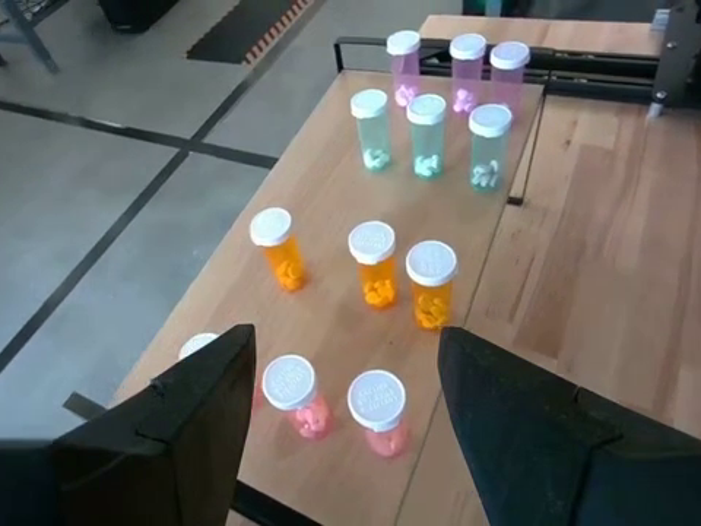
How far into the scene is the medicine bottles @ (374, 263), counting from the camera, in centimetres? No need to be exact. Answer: Looks like 28 cm.
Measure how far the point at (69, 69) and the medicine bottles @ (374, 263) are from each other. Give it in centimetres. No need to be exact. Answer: I get 342 cm.
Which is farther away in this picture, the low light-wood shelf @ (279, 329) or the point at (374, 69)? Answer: The point at (374, 69) is farther.
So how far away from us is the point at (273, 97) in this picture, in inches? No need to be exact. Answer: I'd say 91 in.
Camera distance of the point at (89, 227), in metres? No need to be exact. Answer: Around 1.96 m.
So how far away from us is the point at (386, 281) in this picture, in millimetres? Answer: It's 302 mm away.
